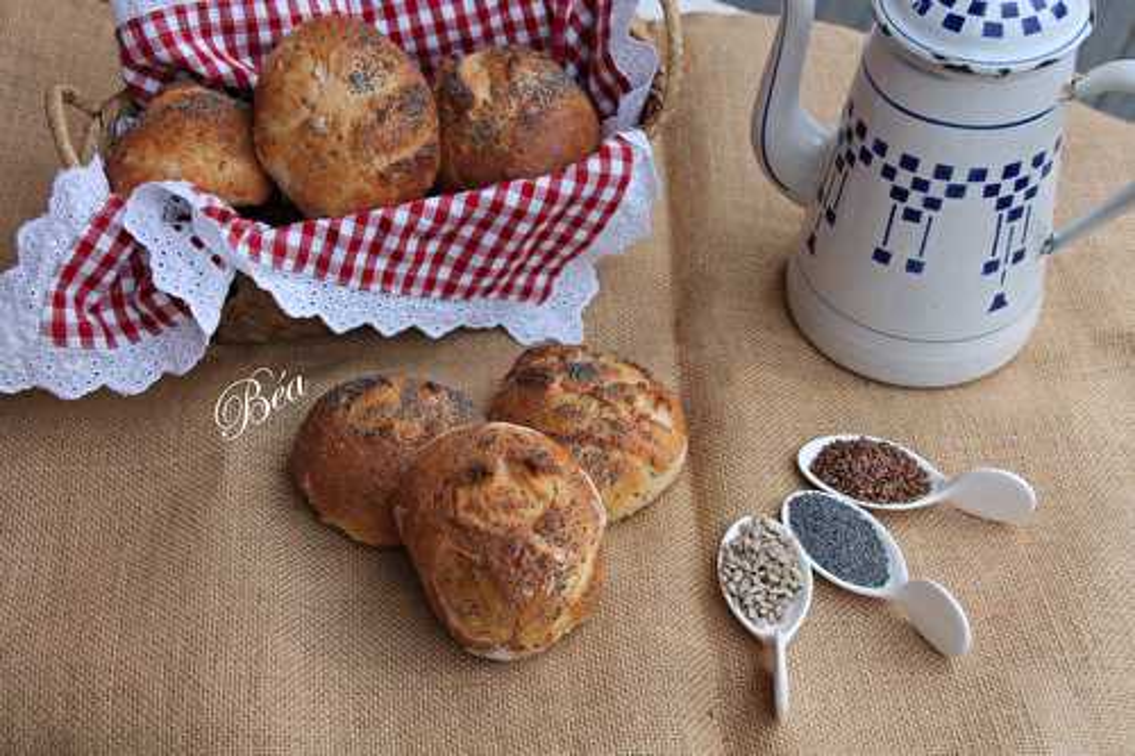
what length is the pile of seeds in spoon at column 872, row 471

6.0 cm

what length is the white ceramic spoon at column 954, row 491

12.2 cm

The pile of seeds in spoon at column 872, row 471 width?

3.1 cm

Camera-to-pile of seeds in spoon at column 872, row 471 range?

94.1 cm

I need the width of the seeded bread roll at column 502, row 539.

8.9 cm

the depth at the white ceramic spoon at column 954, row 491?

93.3 cm

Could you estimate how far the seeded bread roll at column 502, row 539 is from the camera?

83.8 cm

